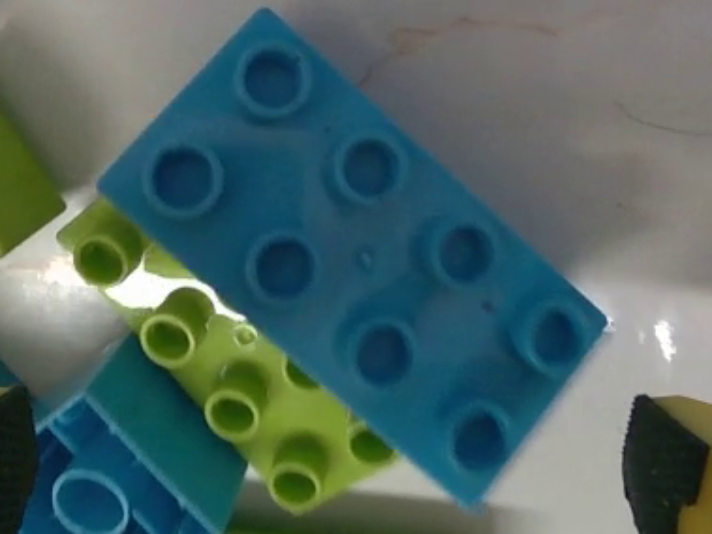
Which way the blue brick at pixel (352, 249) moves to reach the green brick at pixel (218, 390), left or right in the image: left.
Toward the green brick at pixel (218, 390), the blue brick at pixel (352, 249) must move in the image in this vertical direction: down.
